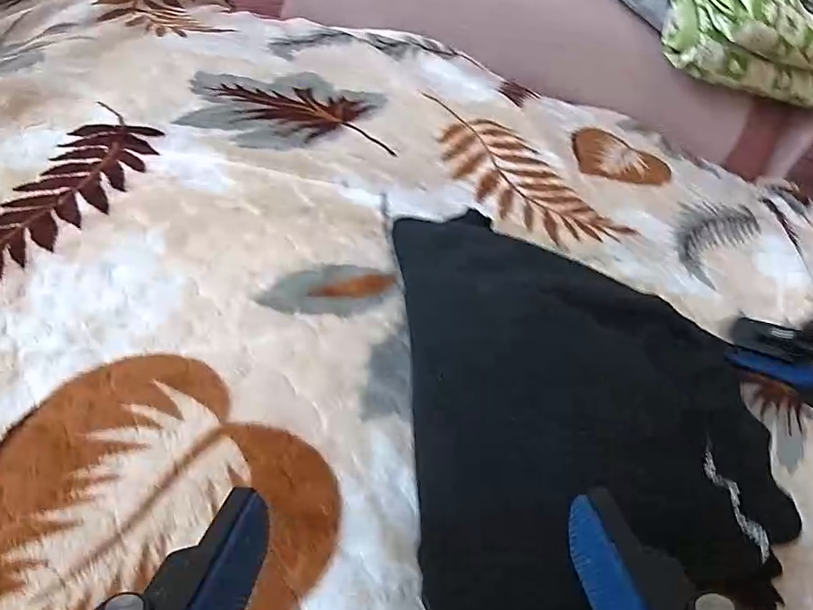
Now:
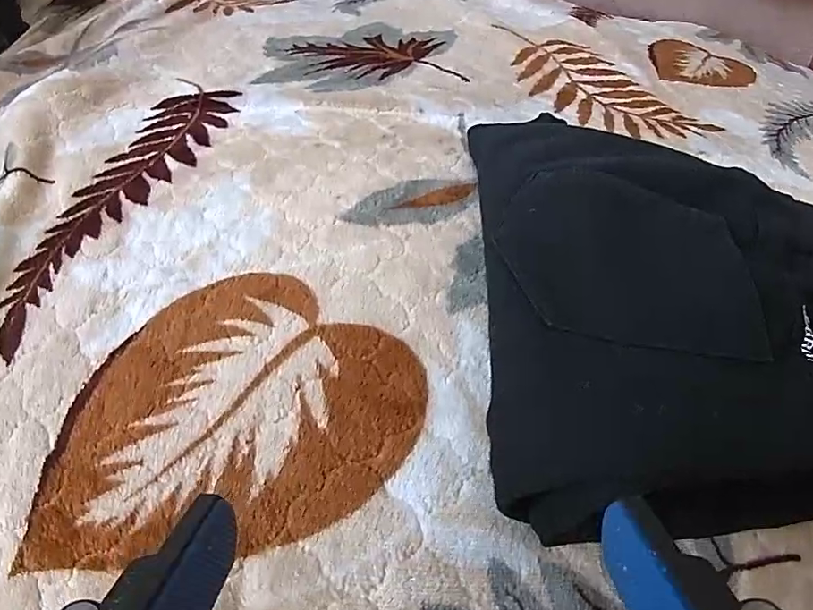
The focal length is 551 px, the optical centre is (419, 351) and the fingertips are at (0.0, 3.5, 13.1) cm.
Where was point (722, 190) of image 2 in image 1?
[641, 316]
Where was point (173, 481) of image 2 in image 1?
[82, 588]
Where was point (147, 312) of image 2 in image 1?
[48, 384]
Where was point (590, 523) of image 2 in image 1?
out of view
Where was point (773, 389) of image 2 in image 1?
[680, 509]
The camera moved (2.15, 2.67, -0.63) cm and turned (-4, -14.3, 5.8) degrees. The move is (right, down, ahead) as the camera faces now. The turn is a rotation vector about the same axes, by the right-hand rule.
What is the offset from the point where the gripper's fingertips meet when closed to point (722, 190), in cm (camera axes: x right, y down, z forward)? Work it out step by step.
In image 1: (641, 316)
Lens distortion: too large to triangulate
Depth ≈ 21.9 cm
Right of the camera ≈ 14.0 cm
Down from the camera ≈ -7.4 cm
From the fingertips = (right, down, depth) − fingertips = (14.0, -7.4, 21.9) − (0.0, 3.5, 13.1) = (14.0, -10.9, 8.8) cm
Is that point where the fingertips would close? no
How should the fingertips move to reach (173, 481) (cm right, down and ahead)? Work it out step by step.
In image 1: (82, 588)
Lens distortion: too large to triangulate
Depth ≈ 16.3 cm
Right of the camera ≈ -8.0 cm
Down from the camera ≈ 4.2 cm
From the fingertips = (right, down, depth) − fingertips = (-8.0, 4.2, 16.3) − (0.0, 3.5, 13.1) = (-8.0, 0.7, 3.2) cm
Is that point where the fingertips would close? no
